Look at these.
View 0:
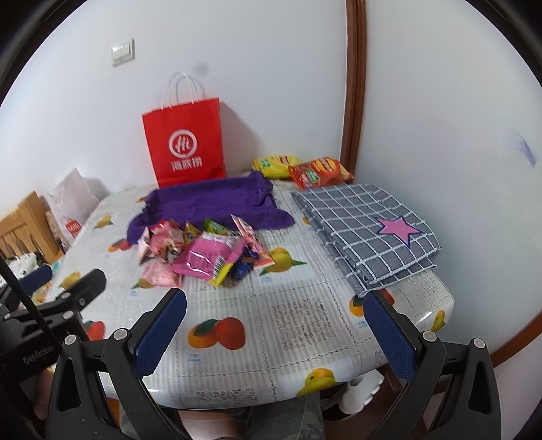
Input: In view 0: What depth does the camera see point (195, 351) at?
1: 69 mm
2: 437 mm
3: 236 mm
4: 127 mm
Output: 3
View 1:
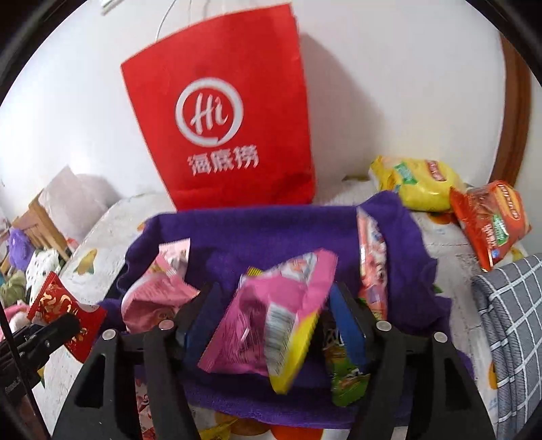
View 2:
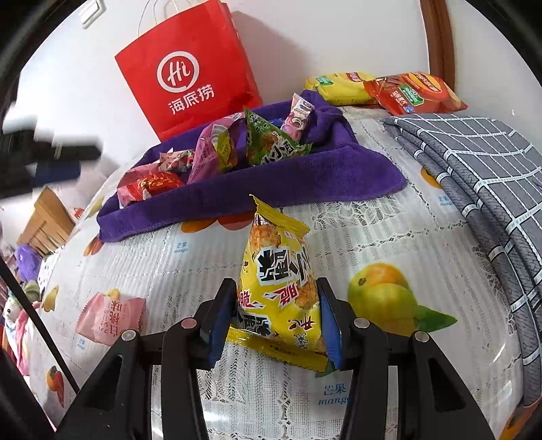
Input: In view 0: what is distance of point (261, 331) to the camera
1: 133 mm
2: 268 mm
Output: 2
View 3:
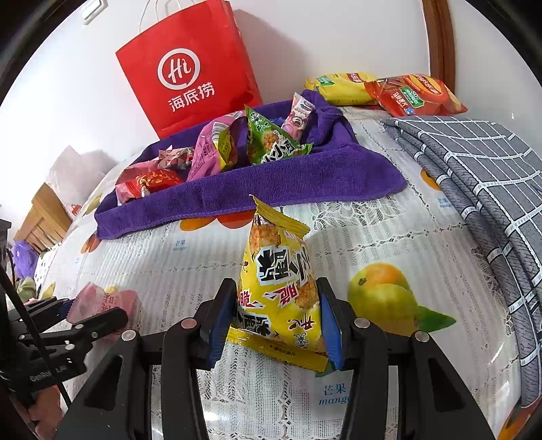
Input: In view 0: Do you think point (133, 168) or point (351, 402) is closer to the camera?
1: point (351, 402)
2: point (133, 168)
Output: 1
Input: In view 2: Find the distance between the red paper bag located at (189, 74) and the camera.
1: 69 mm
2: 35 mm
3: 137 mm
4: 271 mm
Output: 4
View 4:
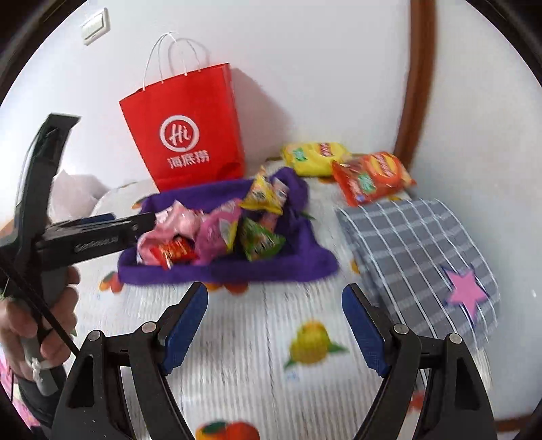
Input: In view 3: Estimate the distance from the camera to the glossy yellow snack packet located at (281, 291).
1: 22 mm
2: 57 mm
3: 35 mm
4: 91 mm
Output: 4
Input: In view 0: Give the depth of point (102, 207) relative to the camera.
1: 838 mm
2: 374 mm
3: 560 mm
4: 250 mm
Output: 3
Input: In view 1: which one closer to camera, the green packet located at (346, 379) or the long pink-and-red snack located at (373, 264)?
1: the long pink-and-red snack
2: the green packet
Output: 2
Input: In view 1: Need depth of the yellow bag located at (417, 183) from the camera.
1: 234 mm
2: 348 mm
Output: 1
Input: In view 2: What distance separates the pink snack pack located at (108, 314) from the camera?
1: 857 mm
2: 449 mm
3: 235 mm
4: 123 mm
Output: 4
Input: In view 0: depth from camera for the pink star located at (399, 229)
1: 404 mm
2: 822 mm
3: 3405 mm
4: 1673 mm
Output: 1
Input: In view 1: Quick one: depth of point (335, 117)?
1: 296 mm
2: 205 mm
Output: 1
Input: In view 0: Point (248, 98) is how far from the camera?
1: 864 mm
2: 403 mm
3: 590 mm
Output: 3
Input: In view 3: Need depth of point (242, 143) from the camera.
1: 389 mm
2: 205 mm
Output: 2
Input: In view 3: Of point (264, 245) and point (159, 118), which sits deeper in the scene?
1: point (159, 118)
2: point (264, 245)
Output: 1
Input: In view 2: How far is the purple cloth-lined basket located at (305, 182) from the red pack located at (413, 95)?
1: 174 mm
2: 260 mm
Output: 2
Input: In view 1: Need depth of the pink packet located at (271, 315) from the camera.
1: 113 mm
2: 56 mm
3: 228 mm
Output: 1
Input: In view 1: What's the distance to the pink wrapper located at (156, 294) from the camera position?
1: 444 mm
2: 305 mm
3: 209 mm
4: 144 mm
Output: 4
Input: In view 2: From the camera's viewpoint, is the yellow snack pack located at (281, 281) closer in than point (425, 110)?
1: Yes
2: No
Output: 1
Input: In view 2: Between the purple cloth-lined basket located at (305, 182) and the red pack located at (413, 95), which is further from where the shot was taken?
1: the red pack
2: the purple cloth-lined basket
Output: 1
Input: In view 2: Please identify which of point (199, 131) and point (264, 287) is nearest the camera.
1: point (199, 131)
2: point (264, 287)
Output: 2
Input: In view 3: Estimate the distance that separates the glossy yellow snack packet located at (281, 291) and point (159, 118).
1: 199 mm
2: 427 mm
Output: 2
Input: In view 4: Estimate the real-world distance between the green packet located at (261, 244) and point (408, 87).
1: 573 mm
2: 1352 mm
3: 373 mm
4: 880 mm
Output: 1
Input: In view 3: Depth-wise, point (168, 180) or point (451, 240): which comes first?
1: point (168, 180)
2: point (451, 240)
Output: 2
